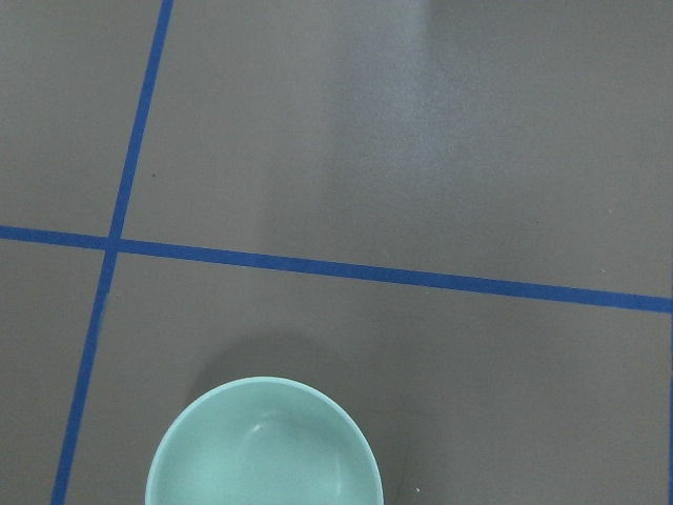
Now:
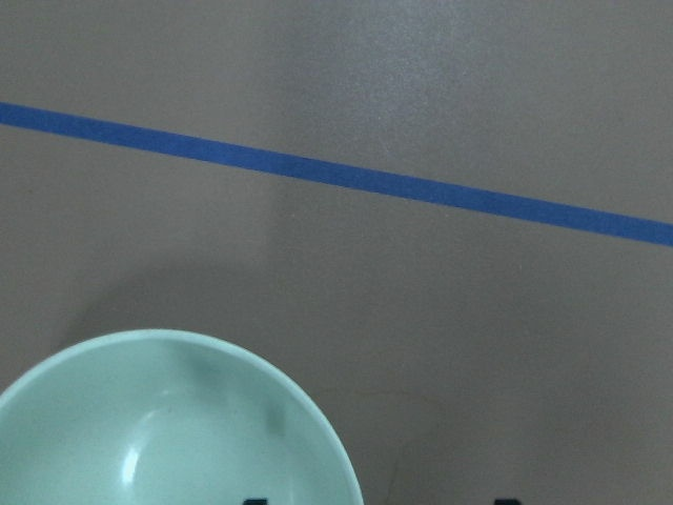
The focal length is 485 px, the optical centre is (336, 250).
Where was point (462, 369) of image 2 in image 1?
[445, 392]
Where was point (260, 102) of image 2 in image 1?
[305, 229]
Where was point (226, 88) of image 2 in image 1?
[283, 223]
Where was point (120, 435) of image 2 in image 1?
[234, 444]
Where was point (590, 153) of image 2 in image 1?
[519, 245]
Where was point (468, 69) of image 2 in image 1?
[434, 198]
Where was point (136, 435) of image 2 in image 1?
[245, 442]
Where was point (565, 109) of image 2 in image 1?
[500, 218]
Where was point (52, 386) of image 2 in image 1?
[200, 414]
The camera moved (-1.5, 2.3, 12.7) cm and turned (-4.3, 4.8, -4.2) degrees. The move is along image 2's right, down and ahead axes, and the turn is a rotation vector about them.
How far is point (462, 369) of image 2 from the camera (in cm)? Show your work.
Match in image 1: (445, 392)
Lens distortion: small
Without the rotation = (445, 392) rotated by (4.3, -4.8, 4.2) degrees = (392, 357)
Shift in x = 392 − 462 = -70 px
Pixels from centre = 392 − 336 = 56 px
Depth = (focal length × move right − pixels from centre × move ahead) ÷ shift = (485 × (-1.5) − 56 × 12.7) ÷ (-70) = (-727.5 − 711.2) ÷ (-70) = -1438.7 ÷ (-70) = 20.6 cm
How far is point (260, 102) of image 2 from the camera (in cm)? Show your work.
Match in image 1: (305, 229)
Lens distortion: small
Without the rotation = (305, 229) rotated by (4.3, -4.8, 4.2) degrees = (267, 188)
Shift in y = 188 − 102 = 86 px
Pixels from centre = 188 − 250 = -62 px
Depth = (focal length × move down − pixels from centre × move ahead) ÷ shift = (485 × 2.3 − (-62) × 12.7) ÷ 86 = (1115.5 − (-787.4)) ÷ 86 = 1902.9 ÷ 86 = 22.1 cm
